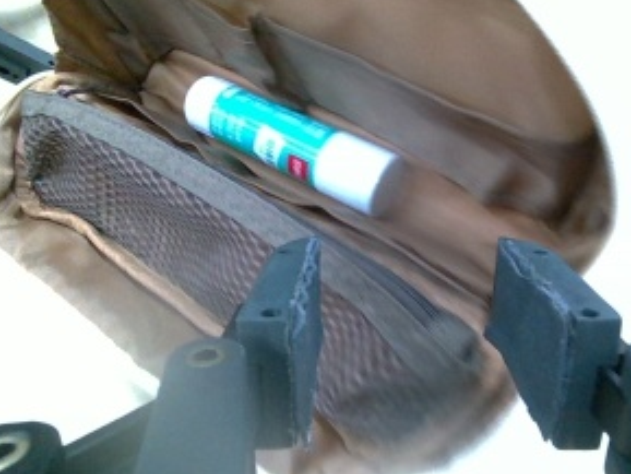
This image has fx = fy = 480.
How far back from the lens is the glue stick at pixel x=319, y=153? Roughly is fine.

7 inches

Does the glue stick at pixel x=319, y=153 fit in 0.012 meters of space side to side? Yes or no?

no

